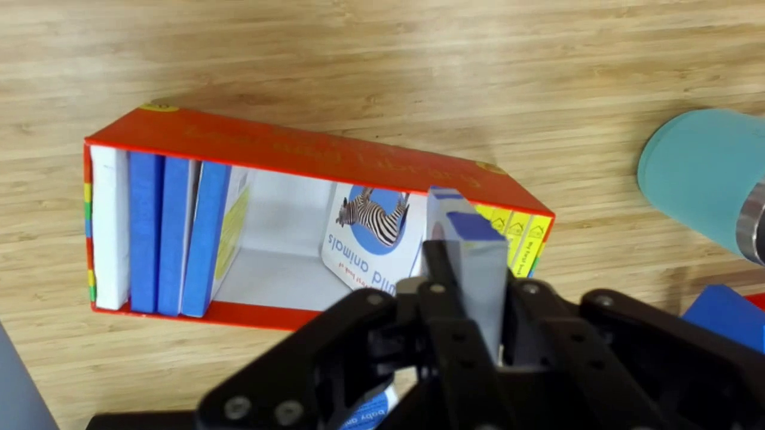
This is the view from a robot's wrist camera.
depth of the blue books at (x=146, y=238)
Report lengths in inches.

Approximately 9.6 in.

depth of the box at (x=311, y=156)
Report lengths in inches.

Approximately 10.3 in.

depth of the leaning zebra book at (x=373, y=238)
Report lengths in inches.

Approximately 12.2 in.

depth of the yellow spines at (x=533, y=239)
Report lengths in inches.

Approximately 10.8 in.

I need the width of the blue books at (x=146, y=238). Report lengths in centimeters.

Probably around 1.6 cm.

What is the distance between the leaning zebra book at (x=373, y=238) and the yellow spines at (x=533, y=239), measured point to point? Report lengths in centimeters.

Roughly 10.7 cm.

